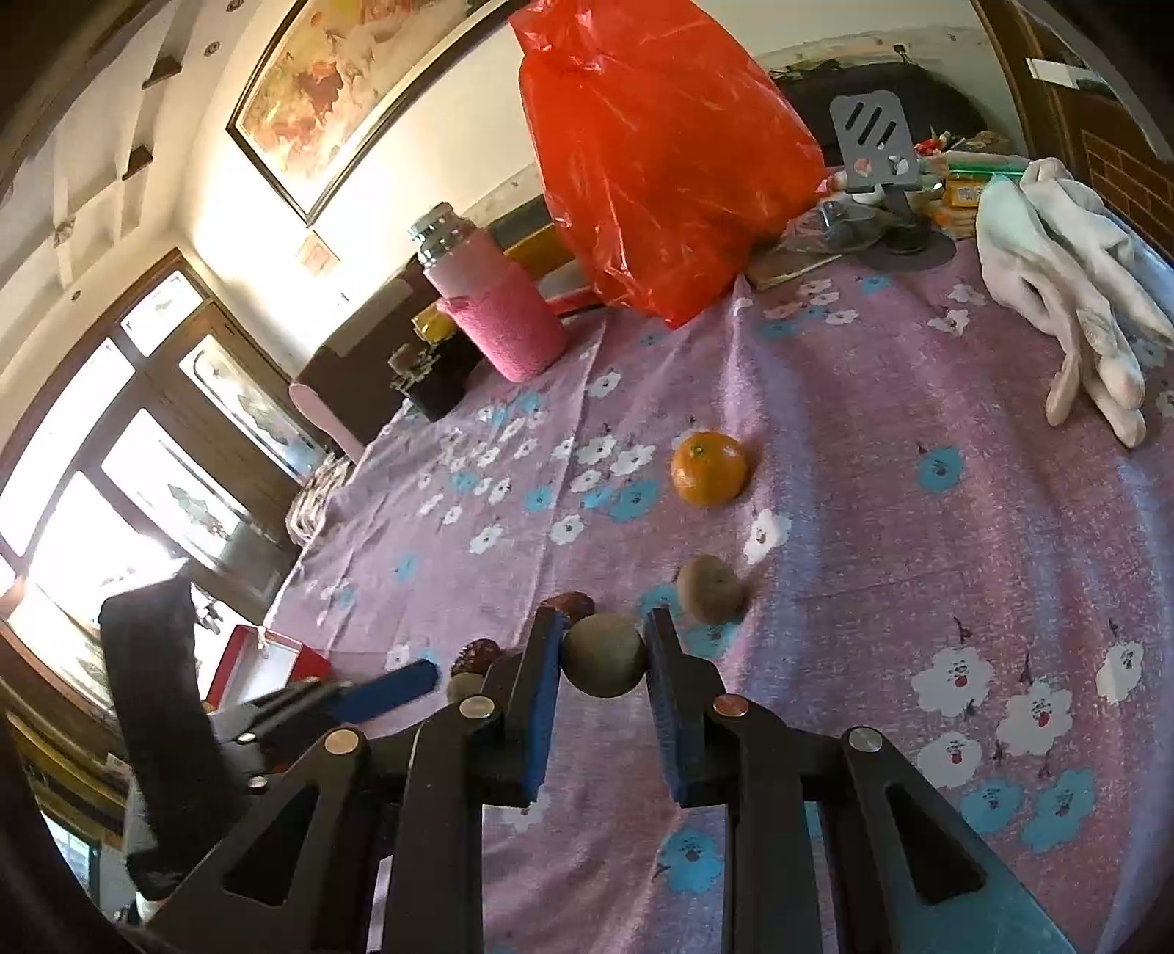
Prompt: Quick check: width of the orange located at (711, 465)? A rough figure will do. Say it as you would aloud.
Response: thirty-five millimetres

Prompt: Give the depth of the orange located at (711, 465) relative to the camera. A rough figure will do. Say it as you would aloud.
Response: one hundred eighty-nine millimetres

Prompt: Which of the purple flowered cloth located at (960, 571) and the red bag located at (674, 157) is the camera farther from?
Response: the red bag

